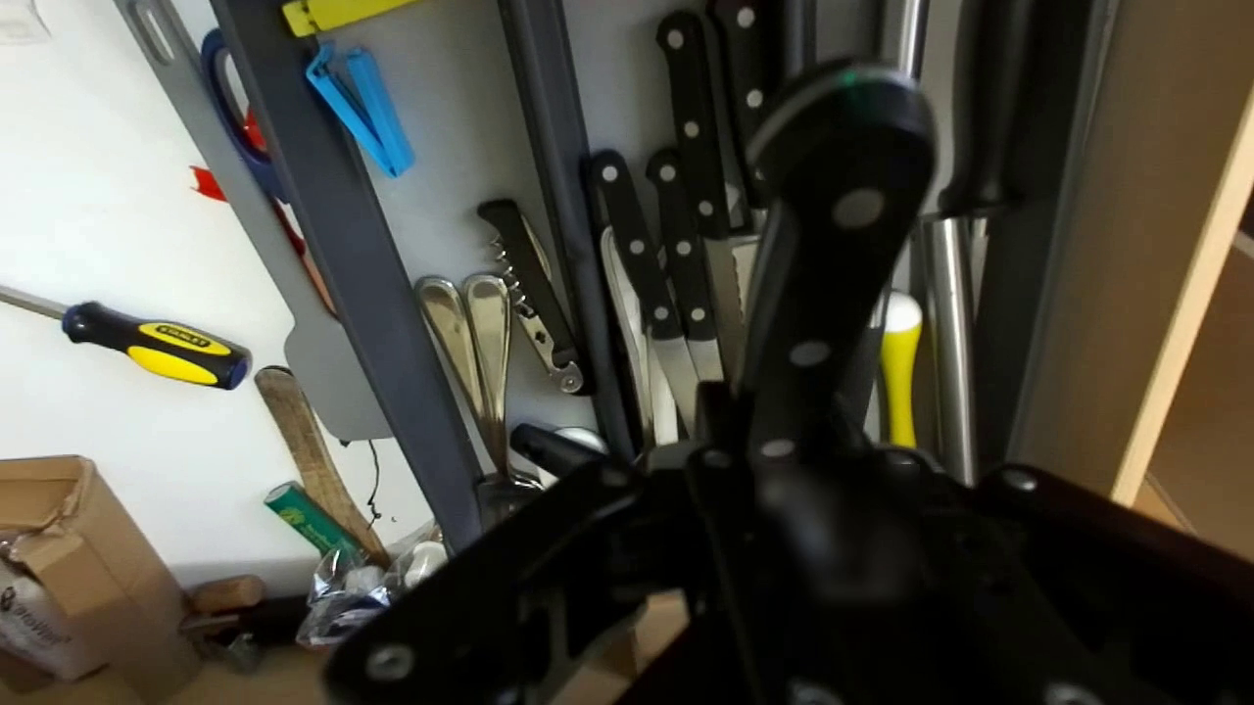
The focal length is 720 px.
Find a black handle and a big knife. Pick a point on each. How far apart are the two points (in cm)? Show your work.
Black handle: at (994, 32), depth ≈ 29.6 cm
Big knife: at (607, 167), depth ≈ 34.3 cm
Difference in the image plane ≈ 16.7 cm
Depth difference = 34.3 − 29.6 = 4.7 cm
Distance = √(difference in the image plane² + depth difference²) = √(16.7² + 4.7²) = 17.3 cm
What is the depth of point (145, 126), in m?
0.35
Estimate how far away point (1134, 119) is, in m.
0.30
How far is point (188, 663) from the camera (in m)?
0.57
